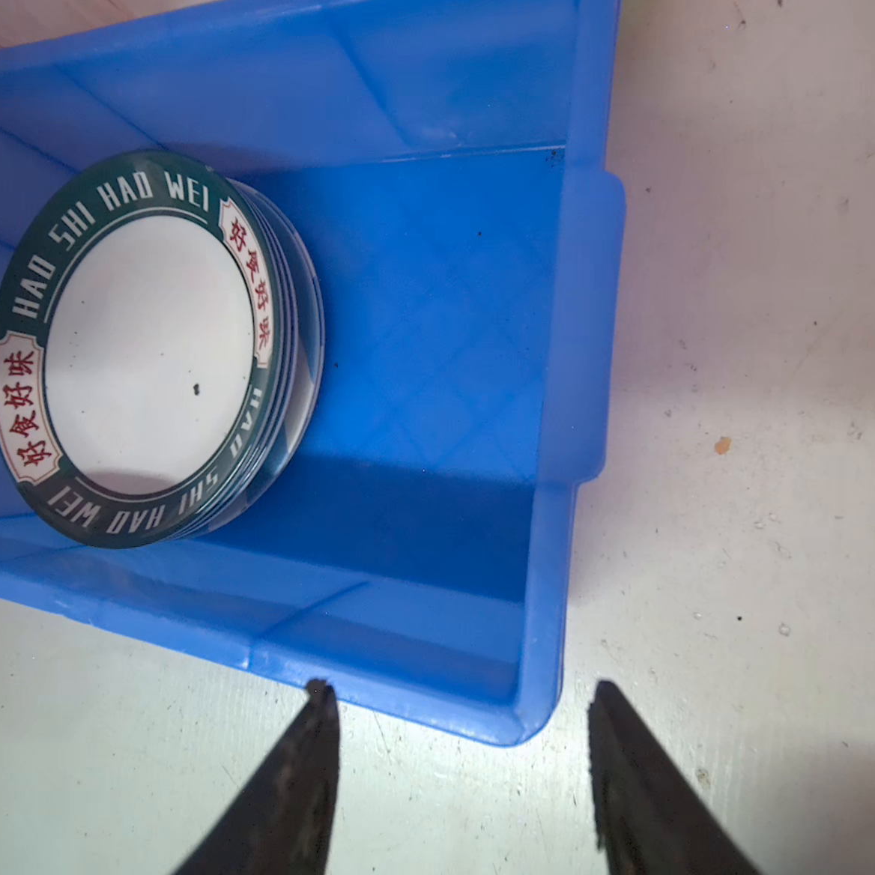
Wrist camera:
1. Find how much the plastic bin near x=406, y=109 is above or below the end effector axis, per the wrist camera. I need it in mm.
up 105 millimetres
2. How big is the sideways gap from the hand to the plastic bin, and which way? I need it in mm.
left 25 millimetres
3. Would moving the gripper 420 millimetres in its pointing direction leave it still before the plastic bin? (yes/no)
no
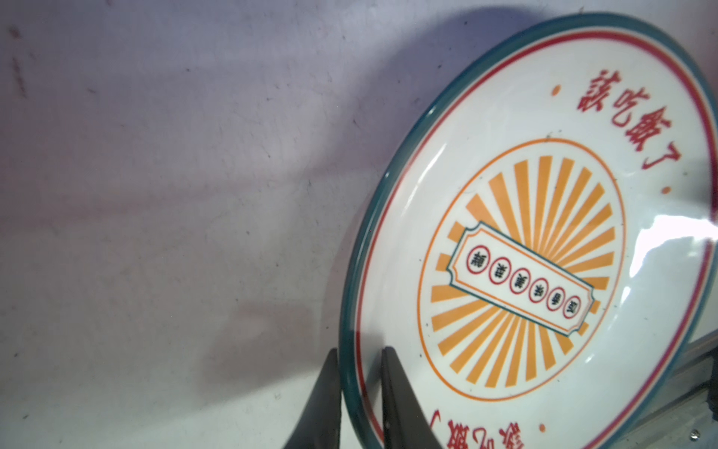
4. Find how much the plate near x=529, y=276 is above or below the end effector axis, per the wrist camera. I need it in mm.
up 12 millimetres
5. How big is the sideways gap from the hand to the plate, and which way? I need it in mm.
right 81 millimetres
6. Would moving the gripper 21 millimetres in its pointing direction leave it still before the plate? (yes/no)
yes
